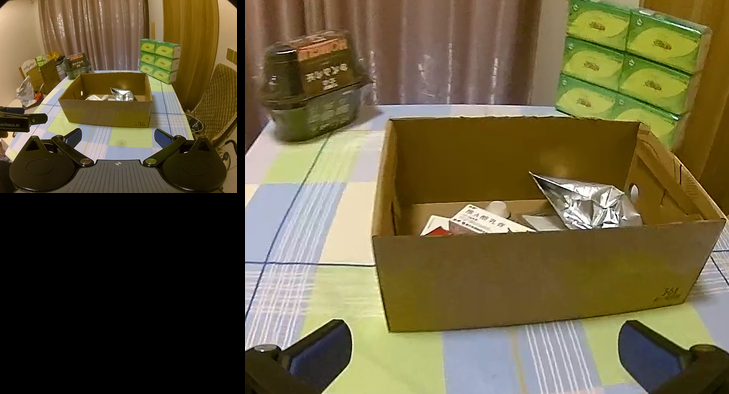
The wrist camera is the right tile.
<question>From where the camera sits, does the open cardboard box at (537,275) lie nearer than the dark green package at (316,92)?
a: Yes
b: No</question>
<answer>a</answer>
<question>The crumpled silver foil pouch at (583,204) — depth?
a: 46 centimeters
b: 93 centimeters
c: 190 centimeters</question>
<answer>a</answer>
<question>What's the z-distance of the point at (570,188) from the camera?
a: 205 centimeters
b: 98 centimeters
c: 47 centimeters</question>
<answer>c</answer>
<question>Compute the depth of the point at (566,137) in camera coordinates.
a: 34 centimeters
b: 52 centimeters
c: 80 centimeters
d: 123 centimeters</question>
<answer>b</answer>
